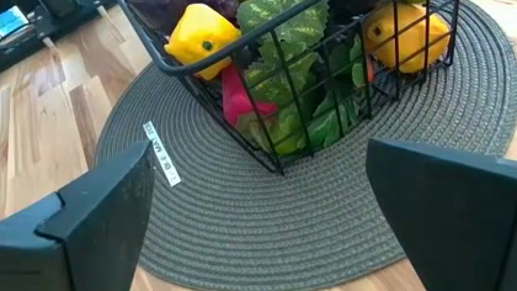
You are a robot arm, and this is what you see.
**Question:** Which way is the small white label seen at (161, 154) from the gripper, left or right? Tell me briefly.
**Answer:** Left for the small white label seen at (161, 154).

**Question:** Forward distance along the tool axis, fingertips to the small white label seen at (161, 154)? Tell me briefly.
**Answer:** The small white label seen at (161, 154) is 215 millimetres ahead.

**Question:** How far forward of the tool tip is the basket seen at (280, 136), along the tool axis? Tell me briefly.
**Answer:** The basket seen at (280, 136) is 145 millimetres ahead.

**Question:** Right or left: which way to slide the gripper toward the basket seen at (280, 136)? Tell me briefly.
**Answer:** Right for the basket seen at (280, 136).

